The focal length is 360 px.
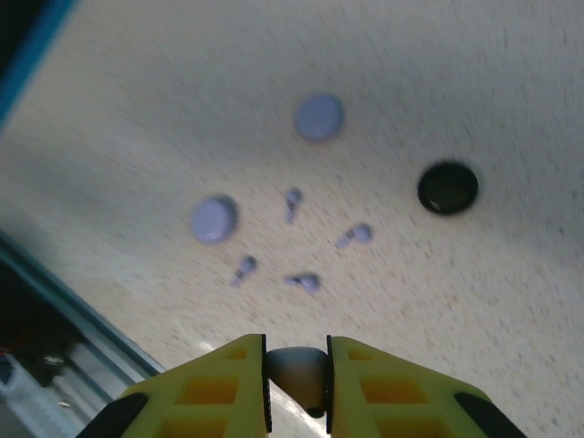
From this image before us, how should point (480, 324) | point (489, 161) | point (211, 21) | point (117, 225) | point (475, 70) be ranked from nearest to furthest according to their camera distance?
1. point (480, 324)
2. point (489, 161)
3. point (475, 70)
4. point (117, 225)
5. point (211, 21)

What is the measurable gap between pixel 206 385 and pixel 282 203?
0.986ft

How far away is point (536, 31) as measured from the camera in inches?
12.83

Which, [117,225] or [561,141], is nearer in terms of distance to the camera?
[561,141]

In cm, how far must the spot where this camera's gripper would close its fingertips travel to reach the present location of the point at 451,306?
24.4

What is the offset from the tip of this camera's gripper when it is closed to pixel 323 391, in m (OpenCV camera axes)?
(0.006, 0.005, -0.009)

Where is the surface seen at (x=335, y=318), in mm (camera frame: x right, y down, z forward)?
(38, 86, 324)

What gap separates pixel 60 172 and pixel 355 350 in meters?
0.53

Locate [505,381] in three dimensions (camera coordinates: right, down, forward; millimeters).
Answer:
(163, 123, 273)

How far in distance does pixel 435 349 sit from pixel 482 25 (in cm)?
30.8

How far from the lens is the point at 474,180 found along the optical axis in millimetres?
297

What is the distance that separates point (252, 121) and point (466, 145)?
223mm

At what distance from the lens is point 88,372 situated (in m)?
0.39

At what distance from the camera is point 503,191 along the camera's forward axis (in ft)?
1.00

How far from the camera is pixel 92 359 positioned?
0.40 meters

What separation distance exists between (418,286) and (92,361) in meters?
0.36

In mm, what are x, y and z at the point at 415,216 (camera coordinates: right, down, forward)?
(110, -5, 322)

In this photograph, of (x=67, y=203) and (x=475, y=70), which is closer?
(x=475, y=70)

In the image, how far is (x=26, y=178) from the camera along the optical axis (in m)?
0.50

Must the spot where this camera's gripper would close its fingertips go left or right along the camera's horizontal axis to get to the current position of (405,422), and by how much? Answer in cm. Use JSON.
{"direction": "right", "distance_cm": 1.7}

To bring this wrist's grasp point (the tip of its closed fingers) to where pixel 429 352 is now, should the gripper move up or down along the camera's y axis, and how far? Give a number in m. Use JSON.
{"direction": "down", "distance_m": 0.073}

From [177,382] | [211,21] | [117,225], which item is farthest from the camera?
[211,21]

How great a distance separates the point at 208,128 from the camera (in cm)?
41.9

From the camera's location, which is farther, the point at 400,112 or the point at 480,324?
the point at 400,112

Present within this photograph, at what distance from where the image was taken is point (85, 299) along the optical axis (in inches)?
16.46

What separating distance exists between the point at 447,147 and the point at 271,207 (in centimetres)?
17.8

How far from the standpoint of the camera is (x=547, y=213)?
0.951 feet
